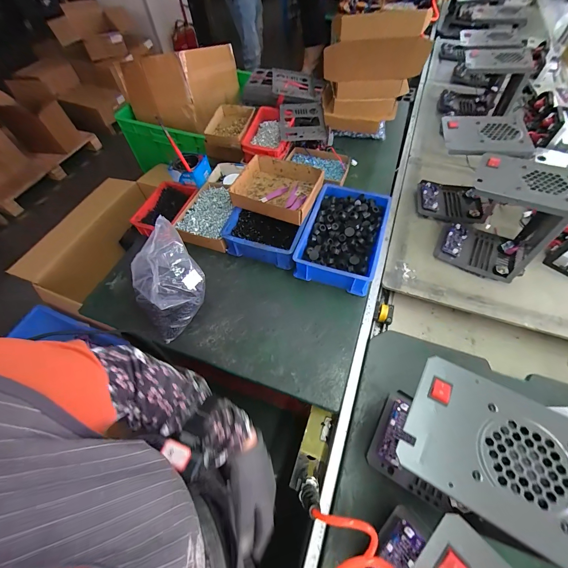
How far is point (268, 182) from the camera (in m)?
0.735
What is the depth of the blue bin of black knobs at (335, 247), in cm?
74.9
